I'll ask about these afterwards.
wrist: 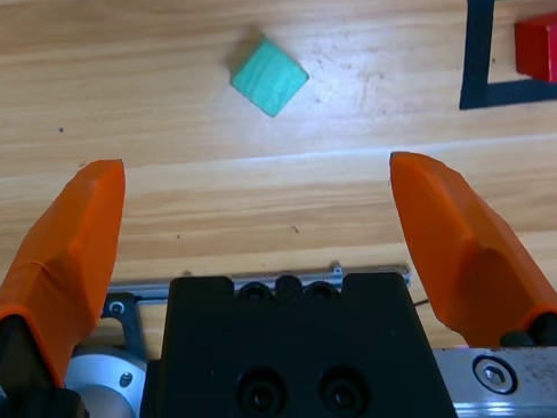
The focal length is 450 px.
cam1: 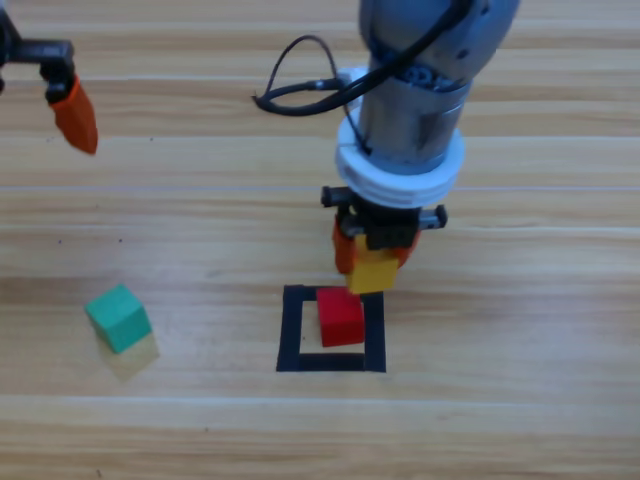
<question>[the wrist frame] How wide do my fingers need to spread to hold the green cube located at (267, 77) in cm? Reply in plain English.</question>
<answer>I'd estimate 4.0 cm.</answer>
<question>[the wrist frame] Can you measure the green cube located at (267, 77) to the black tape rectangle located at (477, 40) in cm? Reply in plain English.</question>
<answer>My estimate is 16.9 cm.</answer>
